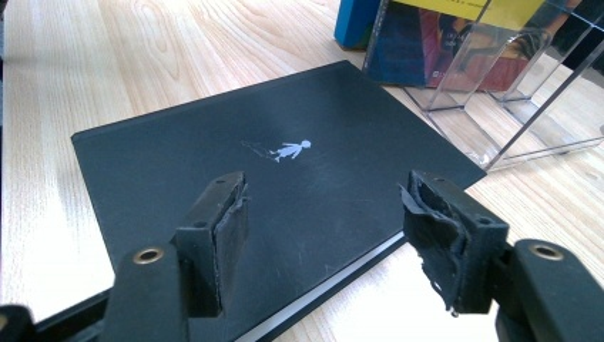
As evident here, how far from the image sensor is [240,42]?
333 millimetres

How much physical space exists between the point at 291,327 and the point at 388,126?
0.14 metres

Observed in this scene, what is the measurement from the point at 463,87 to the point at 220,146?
0.23 meters

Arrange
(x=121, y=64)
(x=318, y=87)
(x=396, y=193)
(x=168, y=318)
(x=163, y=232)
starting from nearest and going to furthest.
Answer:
(x=168, y=318)
(x=163, y=232)
(x=396, y=193)
(x=318, y=87)
(x=121, y=64)

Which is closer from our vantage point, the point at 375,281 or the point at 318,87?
the point at 375,281

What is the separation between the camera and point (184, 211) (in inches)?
6.01

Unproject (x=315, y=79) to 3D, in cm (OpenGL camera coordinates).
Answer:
(1.1, 7.2, -24.2)

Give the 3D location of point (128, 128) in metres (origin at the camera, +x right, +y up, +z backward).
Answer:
(-0.102, 0.025, -0.182)

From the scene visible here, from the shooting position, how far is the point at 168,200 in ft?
0.51

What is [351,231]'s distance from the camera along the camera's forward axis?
0.518 ft

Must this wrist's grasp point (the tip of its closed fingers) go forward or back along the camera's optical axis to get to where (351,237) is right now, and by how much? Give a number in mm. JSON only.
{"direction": "forward", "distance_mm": 43}

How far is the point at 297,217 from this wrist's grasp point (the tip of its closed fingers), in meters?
0.05

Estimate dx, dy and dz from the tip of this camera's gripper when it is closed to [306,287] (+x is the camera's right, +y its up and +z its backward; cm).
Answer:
(-0.6, -4.5, -2.4)

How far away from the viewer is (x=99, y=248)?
0.565 ft

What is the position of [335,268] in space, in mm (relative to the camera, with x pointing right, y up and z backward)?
(16, -45, -144)

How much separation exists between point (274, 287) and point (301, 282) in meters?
0.01

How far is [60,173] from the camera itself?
0.20 metres

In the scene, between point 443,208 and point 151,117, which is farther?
point 151,117

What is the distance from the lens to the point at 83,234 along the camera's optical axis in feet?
0.58

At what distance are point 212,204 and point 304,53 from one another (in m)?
0.29

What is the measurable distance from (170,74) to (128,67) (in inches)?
1.48

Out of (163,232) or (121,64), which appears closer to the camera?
(163,232)

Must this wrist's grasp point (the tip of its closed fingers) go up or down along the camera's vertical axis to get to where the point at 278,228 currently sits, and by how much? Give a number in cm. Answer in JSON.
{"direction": "down", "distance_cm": 2.2}

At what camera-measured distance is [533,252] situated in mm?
61

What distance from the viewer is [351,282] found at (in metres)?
0.18

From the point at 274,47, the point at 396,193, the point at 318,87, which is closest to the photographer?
the point at 396,193

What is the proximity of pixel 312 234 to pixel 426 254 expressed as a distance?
0.08 m
